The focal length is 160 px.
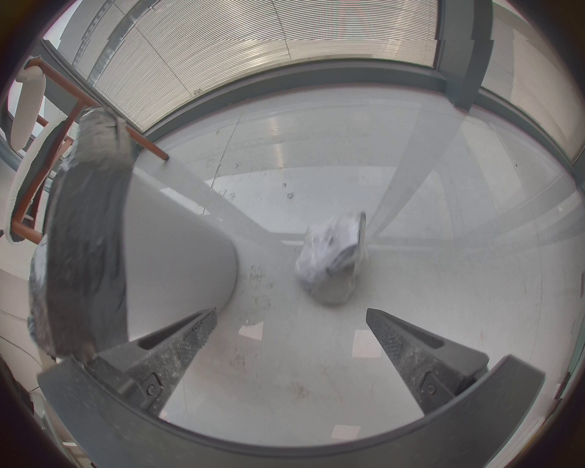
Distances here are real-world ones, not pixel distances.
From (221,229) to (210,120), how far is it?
44.7 cm

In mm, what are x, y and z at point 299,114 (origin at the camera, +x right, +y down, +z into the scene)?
(21, -297, 334)

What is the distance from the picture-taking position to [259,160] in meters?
0.323

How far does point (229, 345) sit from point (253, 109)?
597 millimetres

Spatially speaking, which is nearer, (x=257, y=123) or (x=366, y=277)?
(x=366, y=277)

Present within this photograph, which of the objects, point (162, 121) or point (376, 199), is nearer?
point (376, 199)

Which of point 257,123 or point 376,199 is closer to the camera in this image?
point 376,199

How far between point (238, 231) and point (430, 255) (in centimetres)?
32.5

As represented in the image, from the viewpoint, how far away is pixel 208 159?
0.379 m

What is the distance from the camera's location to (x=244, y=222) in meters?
0.288

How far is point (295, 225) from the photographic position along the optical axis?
0.851ft

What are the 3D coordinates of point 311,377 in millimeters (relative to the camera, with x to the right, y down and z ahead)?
(30, 217, 187)

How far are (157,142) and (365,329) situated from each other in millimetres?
1037

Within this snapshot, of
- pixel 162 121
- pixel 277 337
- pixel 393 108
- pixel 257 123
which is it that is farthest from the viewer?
pixel 162 121

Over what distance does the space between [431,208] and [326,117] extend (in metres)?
0.292

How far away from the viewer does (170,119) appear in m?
0.477

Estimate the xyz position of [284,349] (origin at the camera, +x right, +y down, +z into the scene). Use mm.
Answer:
(-11, 178, 210)

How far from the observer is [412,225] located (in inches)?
8.15

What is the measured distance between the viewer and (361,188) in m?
0.245

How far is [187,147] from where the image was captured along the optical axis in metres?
0.438

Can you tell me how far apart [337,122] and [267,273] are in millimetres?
347

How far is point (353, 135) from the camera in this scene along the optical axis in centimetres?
27.8

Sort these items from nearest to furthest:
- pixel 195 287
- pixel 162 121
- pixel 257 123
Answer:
pixel 195 287 < pixel 257 123 < pixel 162 121
